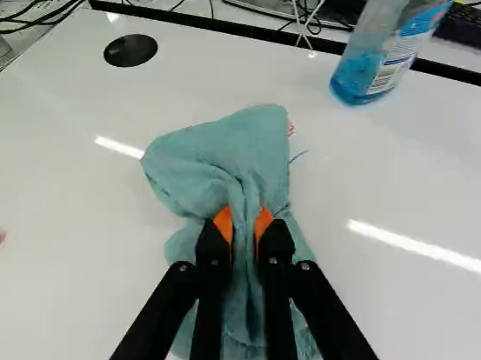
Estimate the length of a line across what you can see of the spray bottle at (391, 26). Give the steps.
Real size ≈ 7.8 cm
Edge pixels: (362, 10), (423, 43)
Size in the image = √((423 - 362)² + (43 - 10)²) = 69 px
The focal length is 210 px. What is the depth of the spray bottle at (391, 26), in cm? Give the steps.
Distance from the camera = focal length × real size / size in the image = 210 × 7.8 / 69 = 23.7 cm
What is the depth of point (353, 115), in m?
0.287
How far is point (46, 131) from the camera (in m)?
0.274
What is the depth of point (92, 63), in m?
0.336
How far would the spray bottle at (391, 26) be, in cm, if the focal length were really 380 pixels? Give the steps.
Distance from the camera = focal length × real size / size in the image = 380 × 7.8 / 69 = 43.0 cm
